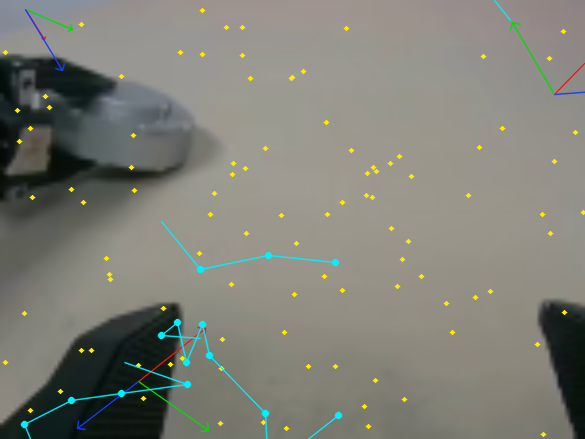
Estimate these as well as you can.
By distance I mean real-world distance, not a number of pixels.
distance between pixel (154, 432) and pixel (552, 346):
7.3 cm
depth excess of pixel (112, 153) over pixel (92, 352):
21.7 cm
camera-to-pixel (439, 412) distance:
16.8 cm
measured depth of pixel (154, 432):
8.7 cm
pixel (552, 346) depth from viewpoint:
9.7 cm
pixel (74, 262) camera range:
26.2 cm
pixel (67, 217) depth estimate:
29.1 cm
